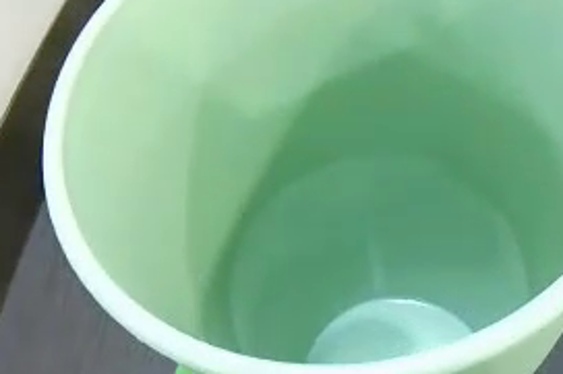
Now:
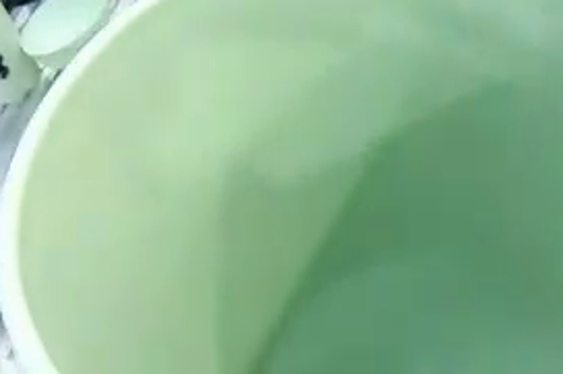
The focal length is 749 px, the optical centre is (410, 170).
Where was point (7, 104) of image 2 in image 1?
out of view
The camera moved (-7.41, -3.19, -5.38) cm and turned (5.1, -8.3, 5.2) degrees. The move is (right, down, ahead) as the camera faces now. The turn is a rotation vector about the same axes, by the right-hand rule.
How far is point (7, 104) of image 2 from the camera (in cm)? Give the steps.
Match in image 1: out of view, so can't triangulate
Depth ≈ 78.7 cm
